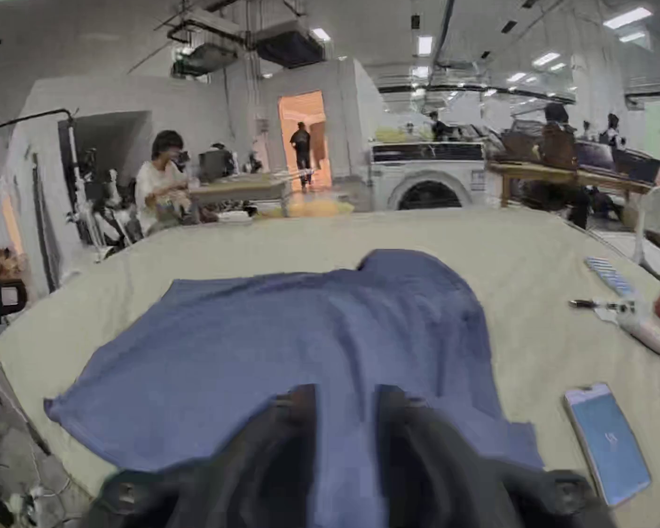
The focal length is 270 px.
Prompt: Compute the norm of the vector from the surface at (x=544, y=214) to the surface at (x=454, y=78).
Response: around 7.96 m

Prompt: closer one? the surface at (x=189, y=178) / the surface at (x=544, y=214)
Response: the surface at (x=544, y=214)

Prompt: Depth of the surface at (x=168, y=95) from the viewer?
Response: around 3.99 m

